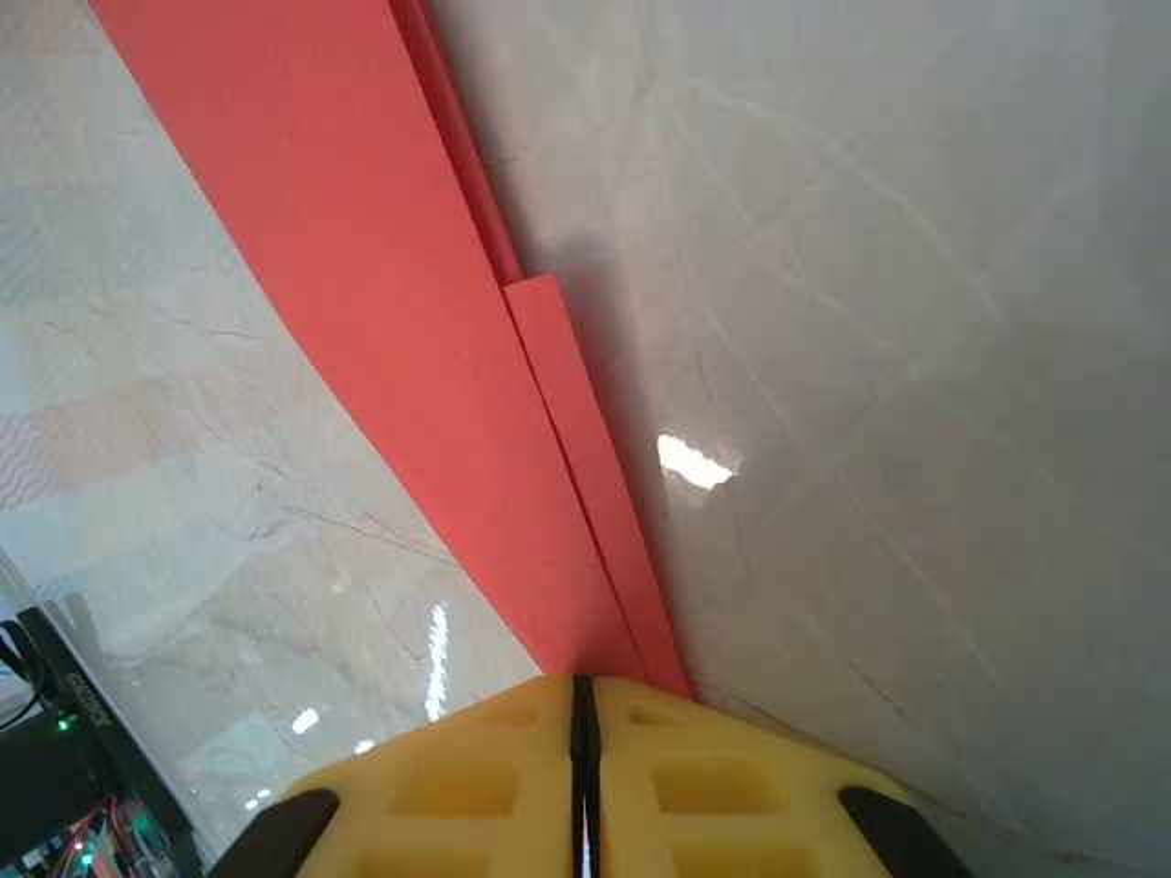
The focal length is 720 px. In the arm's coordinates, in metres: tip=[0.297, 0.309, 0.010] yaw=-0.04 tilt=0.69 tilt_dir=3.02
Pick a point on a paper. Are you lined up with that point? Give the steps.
Paper: pixel (366, 275)
Going straight down, the gripper lands at: (597, 704)
Gap right in the image ≈ -0.035 m
Gap up in the image ≈ 0.053 m
Image right, in the arm's axes = (cos(yaw), sin(yaw)) = (cos(-0.04), sin(-0.04)) = (0.999, -0.040)
Image up, in the arm's axes = (-sin(yaw), cos(yaw)) = (0.040, 0.999)
Move = gap right × image right + gap up × image up = -0.035 × (0.999, -0.040) + 0.053 × (0.040, 0.999) = (-0.033, 0.054) m
New position = tip + move = (0.297, 0.309) + (-0.033, 0.054) = (0.264, 0.363) m
Length of the move = √((-0.033)² + 0.054²) = 0.063 m
Lined up (within 0.02 m)? 0.063 ≥ 0.02, so no
